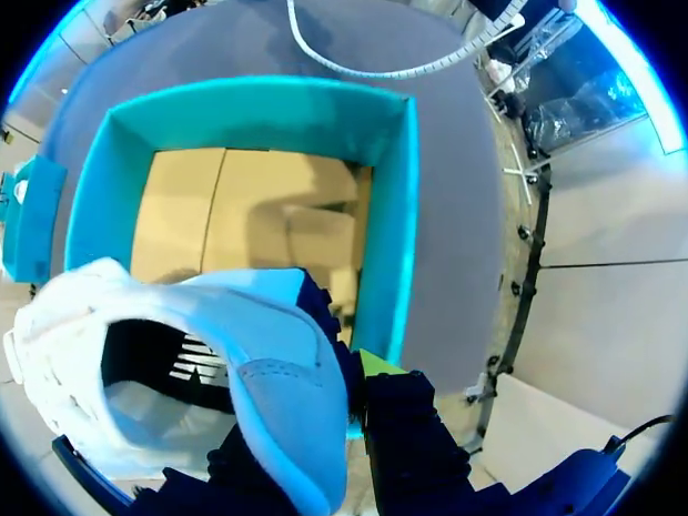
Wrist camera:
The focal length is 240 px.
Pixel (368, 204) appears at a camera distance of twelve inches.
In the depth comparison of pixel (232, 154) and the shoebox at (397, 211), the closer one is the shoebox at (397, 211).
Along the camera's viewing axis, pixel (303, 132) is ten inches out.
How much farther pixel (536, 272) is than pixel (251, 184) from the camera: thirty-three inches.
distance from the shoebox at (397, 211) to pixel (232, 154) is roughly ten inches
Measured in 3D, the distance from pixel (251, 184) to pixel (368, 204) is six inches.
